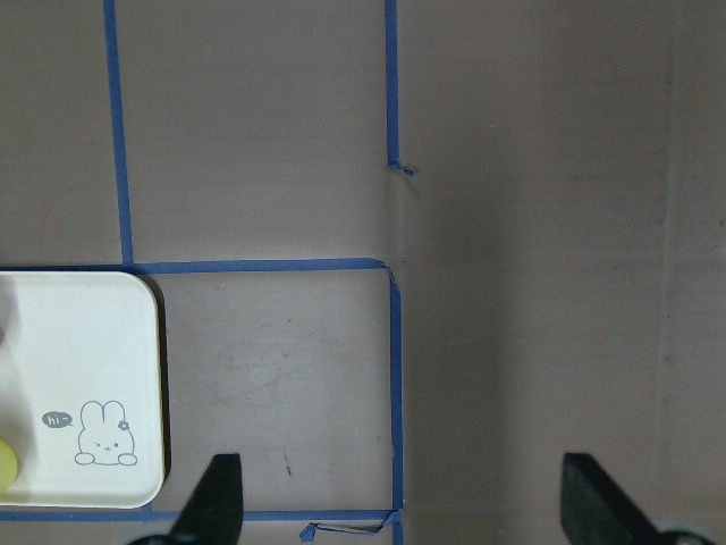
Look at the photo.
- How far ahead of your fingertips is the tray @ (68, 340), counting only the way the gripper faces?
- 31.6 cm
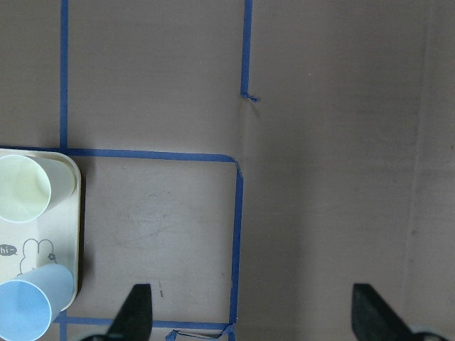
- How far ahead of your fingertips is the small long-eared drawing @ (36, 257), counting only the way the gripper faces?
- 28.7 cm
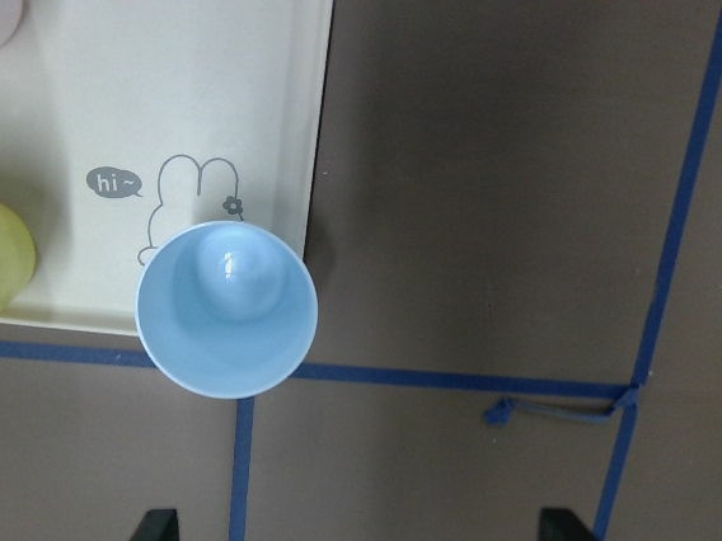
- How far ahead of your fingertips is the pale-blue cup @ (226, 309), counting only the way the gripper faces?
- 17.1 cm
